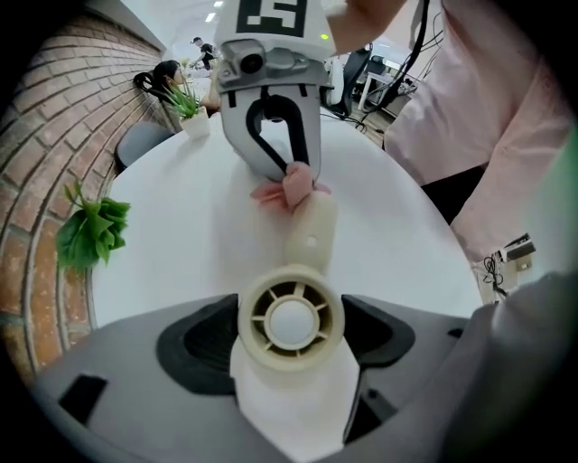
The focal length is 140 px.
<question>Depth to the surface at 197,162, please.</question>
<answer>Roughly 179 mm.</answer>
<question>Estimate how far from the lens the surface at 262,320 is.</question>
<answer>Roughly 89 mm.</answer>
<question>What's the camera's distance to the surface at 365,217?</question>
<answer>Roughly 150 mm.</answer>
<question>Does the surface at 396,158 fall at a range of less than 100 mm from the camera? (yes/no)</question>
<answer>No.</answer>
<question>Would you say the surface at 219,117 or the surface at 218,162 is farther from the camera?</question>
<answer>The surface at 219,117.</answer>
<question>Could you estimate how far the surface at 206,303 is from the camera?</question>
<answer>Roughly 77 mm.</answer>
